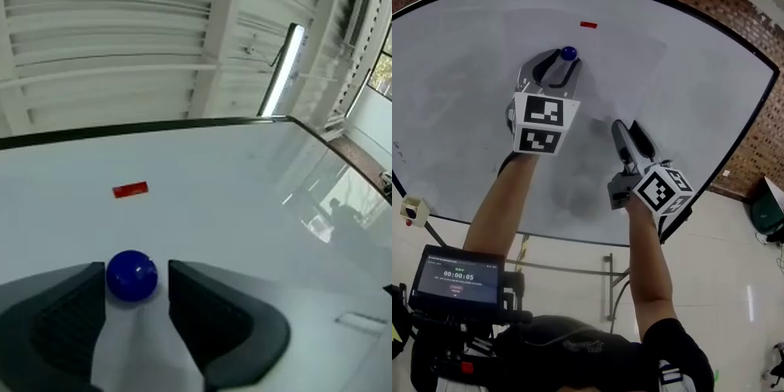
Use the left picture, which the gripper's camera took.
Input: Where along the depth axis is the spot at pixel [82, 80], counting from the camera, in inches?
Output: 42.4 in
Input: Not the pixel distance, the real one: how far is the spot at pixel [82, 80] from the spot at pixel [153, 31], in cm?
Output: 63.3 cm
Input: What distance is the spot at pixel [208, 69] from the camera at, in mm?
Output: 1409 mm
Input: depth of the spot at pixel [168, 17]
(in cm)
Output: 110.5 cm
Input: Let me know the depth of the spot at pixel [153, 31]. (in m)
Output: 1.122 m
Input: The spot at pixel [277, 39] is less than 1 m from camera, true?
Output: no
